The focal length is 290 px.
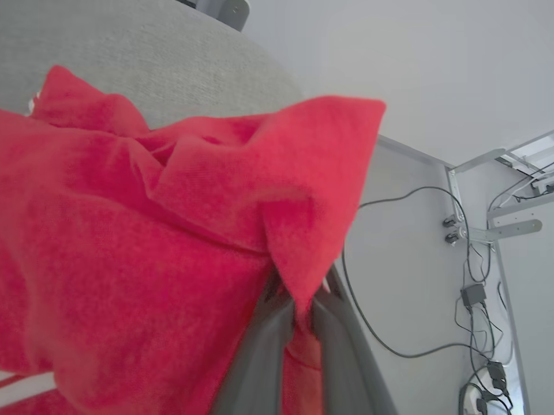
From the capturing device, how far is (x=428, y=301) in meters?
0.497

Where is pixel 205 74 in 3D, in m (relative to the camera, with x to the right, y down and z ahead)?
(-0.069, -0.131, 0.283)

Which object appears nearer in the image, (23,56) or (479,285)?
(23,56)

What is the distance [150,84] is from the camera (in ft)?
0.808

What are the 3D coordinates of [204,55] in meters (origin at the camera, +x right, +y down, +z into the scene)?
(-0.073, -0.155, 0.292)

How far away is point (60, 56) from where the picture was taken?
0.215 metres

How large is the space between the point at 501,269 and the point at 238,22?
72.6 centimetres

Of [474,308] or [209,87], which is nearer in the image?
[209,87]

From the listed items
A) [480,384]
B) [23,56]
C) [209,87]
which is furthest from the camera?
[480,384]

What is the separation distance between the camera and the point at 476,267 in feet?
1.916

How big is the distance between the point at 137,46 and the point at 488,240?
727mm

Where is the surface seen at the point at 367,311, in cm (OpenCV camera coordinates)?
(14.2, 16.3, 43.6)

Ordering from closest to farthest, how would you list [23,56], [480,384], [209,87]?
[23,56], [209,87], [480,384]

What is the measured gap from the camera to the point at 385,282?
1.545ft

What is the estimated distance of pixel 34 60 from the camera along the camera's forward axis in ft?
0.673

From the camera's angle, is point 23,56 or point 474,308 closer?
point 23,56

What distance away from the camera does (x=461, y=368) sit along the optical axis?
0.480 meters

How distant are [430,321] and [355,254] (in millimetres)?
183

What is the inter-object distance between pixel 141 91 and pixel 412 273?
0.496 meters

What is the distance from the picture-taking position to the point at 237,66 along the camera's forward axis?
31.2cm

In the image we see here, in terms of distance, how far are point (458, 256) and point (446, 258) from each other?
4.2cm

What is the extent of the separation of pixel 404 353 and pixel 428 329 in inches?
2.82

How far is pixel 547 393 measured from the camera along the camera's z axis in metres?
0.433
